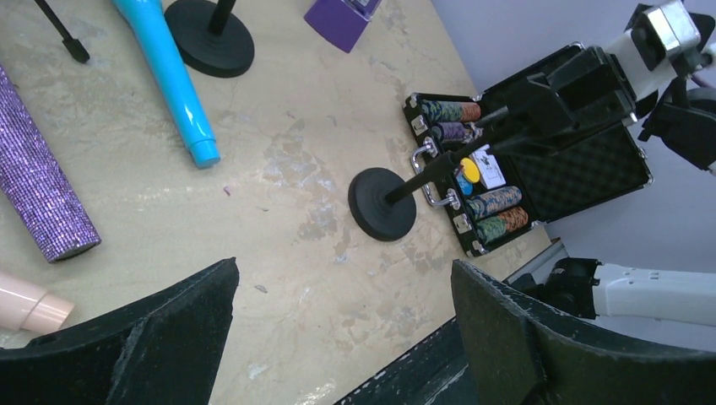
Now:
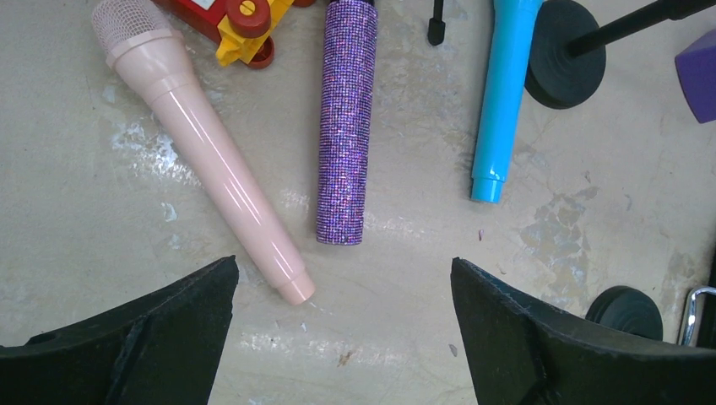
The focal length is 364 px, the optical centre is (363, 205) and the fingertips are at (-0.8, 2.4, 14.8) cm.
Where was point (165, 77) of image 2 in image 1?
out of view
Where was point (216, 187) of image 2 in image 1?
out of view
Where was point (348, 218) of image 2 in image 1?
[76, 233]
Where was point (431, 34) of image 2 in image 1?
[73, 54]
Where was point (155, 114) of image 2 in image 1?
out of view
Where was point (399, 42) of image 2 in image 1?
[44, 70]
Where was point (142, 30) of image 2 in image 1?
out of view
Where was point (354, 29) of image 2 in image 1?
out of view
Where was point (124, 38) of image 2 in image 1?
out of view
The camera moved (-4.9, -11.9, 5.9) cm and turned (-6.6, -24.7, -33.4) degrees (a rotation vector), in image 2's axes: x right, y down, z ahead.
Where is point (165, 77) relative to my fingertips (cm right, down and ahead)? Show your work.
In image 1: out of view, so can't triangulate
Depth by eye: about 22.6 cm
Right of the camera: about -12.4 cm
Down from the camera: about -8.1 cm
Offset = (right, down, depth) - fingertips = (-12.4, -8.1, 22.6) - (-0.8, 2.4, 14.8) = (-11.6, -10.5, 7.8) cm
Is that point where the fingertips would close? no
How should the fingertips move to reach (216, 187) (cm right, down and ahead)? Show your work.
In image 1: out of view, so can't triangulate
Depth by eye: about 24.8 cm
Right of the camera = (x - centre x) * depth / focal length = (216 - 363) * 24.8 / 364 = -10.0 cm
Down from the camera = (y - centre y) * depth / focal length = (187 - 205) * 24.8 / 364 = -1.2 cm
Offset = (right, down, depth) - fingertips = (-10.0, -1.2, 24.8) - (-0.8, 2.4, 14.8) = (-9.2, -3.6, 10.0) cm
Is that point where the fingertips would close? no
